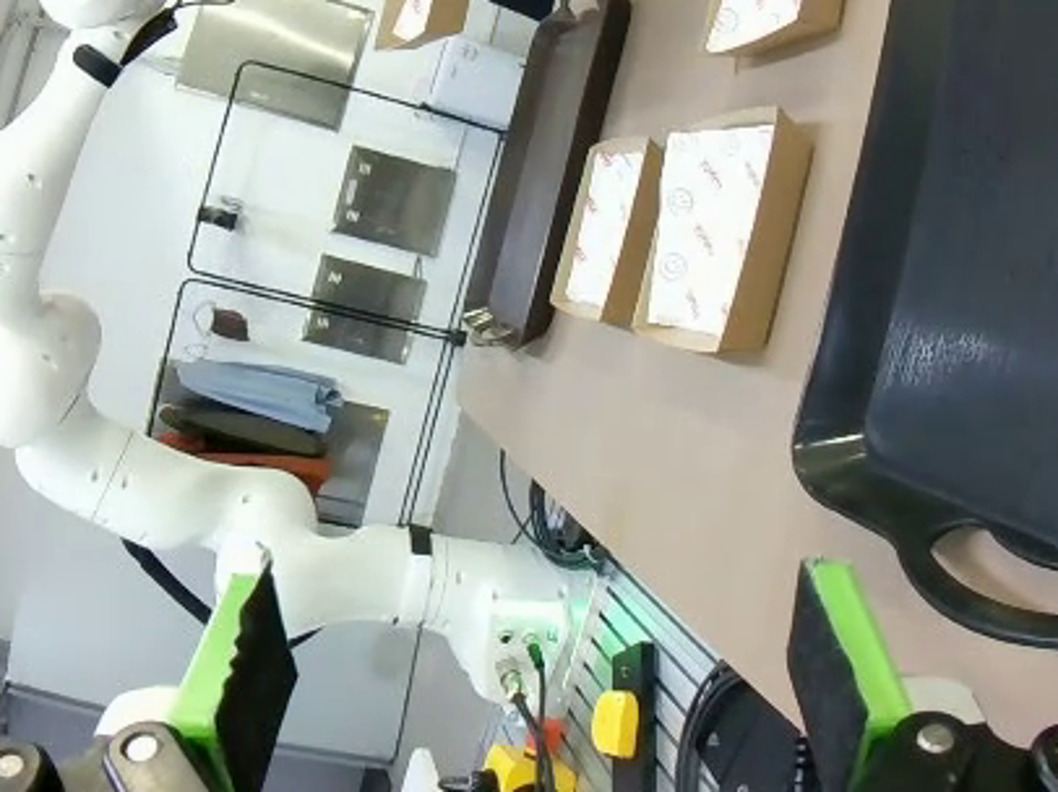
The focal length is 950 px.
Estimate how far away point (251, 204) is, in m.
4.002
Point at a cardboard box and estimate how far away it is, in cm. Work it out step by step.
Pixel: (608, 238)
Edges: (588, 319), (633, 140)
Apparent size = √((633 − 588)² + (319 − 140)²) = 185 px
True size ≈ 14.5 cm
Depth = focal length × true size / apparent size = 950 × 14.5 / 185 = 74.5 cm
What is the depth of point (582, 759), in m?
0.875
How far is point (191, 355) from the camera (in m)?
3.971
